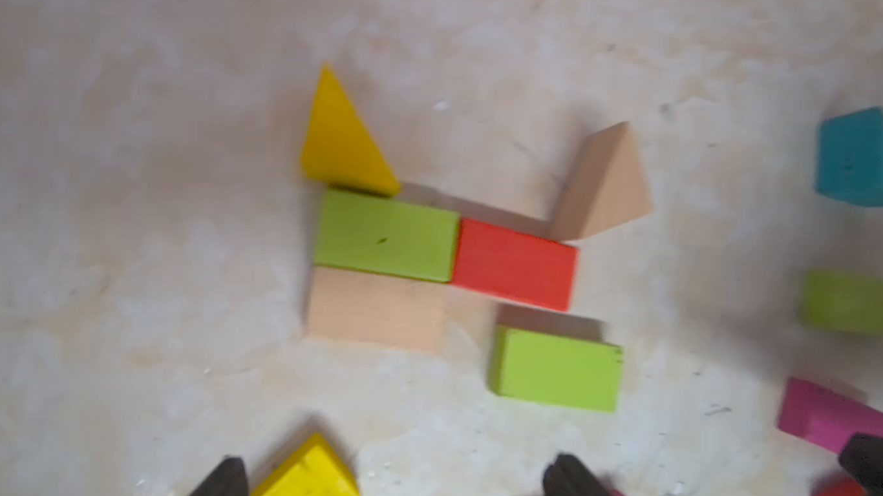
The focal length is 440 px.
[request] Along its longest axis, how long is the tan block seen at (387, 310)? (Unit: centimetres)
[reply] around 5.9 centimeters
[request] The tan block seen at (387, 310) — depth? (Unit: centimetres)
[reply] 18.7 centimeters from the camera.
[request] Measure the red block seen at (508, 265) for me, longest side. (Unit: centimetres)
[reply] Best guess, 5.7 centimeters.
